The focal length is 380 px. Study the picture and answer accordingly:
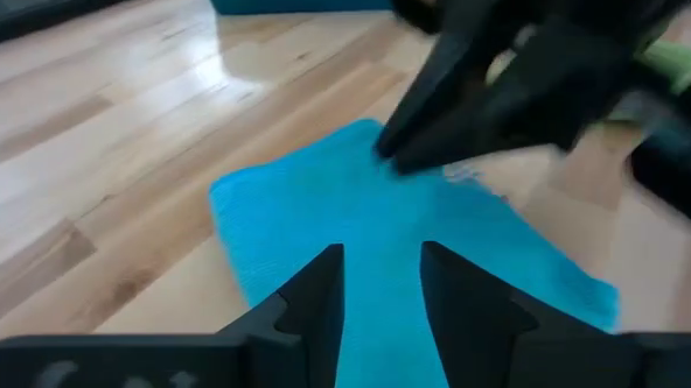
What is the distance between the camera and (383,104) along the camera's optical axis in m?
0.30

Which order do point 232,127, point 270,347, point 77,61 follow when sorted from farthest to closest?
point 77,61 > point 232,127 > point 270,347

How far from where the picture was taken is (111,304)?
0.18m

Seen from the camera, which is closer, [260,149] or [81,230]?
[81,230]

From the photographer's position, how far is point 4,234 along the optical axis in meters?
0.22

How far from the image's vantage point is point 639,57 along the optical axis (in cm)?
12.5

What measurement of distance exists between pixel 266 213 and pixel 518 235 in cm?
13.5

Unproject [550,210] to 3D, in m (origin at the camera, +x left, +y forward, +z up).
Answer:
(-0.118, 0.217, -0.009)

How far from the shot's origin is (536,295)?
174 mm

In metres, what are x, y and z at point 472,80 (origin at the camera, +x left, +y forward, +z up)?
(-0.051, 0.153, 0.046)

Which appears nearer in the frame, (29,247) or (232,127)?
(29,247)

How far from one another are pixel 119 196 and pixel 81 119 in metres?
0.11

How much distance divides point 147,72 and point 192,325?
271mm

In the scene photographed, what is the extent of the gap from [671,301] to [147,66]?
42.5 centimetres

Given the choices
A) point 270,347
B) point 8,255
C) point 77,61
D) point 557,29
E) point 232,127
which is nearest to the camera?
point 270,347

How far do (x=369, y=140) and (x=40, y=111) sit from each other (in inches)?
10.93

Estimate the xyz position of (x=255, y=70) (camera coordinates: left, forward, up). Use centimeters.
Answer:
(8.3, 34.4, 11.3)

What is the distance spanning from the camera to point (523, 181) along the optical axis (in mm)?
234

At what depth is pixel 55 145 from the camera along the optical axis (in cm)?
27.8

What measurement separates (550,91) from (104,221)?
239 mm

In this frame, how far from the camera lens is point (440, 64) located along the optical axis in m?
0.15

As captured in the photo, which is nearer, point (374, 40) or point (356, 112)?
point (356, 112)

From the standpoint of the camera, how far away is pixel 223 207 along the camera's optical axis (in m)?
0.21
